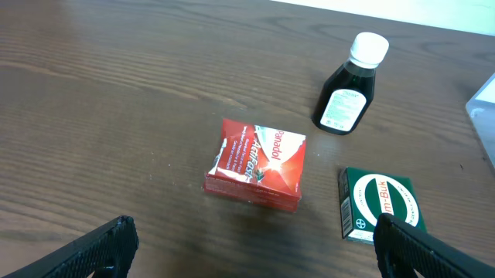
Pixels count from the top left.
can u tell if the barcode at pixel (x=346, y=204) is left or right of gripper -> right
can u tell if the green box at pixel (x=375, y=193) is left or right of gripper -> right
can u tell if the white cap is left or right of gripper -> right
Is the red box at pixel (x=255, y=173) inside 5 cm of the manipulator's finger tips? Answer yes or no. -> no
